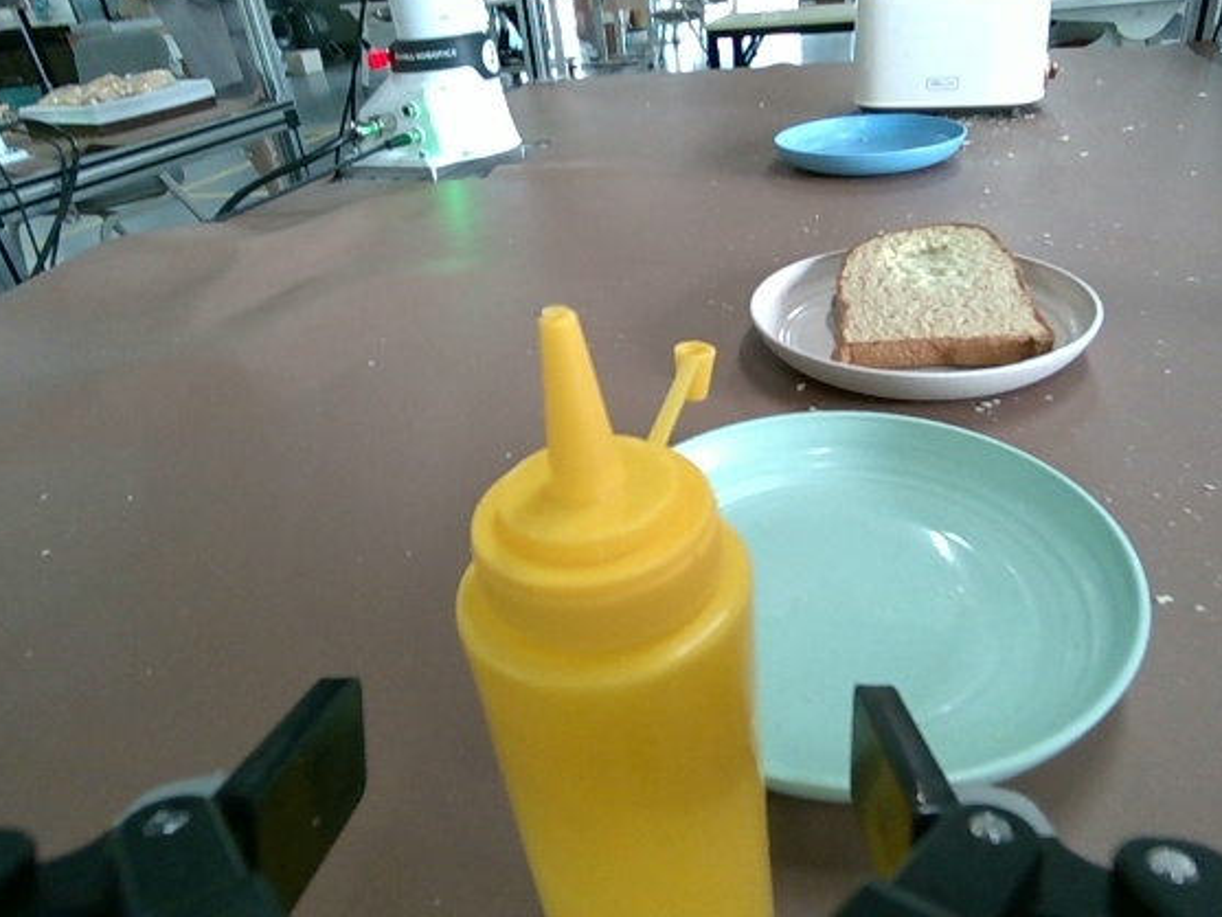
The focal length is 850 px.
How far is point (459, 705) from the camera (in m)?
0.293
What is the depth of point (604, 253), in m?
0.711
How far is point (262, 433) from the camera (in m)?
0.482
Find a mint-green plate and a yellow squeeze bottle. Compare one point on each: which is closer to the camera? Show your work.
Mint-green plate: at (933, 564), depth ≈ 32.7 cm
Yellow squeeze bottle: at (606, 619), depth ≈ 11.7 cm
Depths: 11.7 < 32.7
Answer: yellow squeeze bottle
